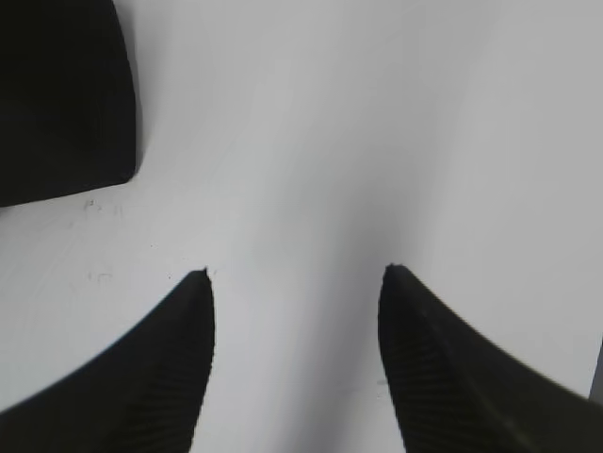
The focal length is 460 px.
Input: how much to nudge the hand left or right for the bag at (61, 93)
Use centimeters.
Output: 14.4 cm to the left
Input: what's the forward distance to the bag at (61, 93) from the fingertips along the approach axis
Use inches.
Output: about 7.8 in
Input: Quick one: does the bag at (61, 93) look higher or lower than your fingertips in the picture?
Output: higher
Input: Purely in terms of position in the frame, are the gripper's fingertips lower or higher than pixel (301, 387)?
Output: higher
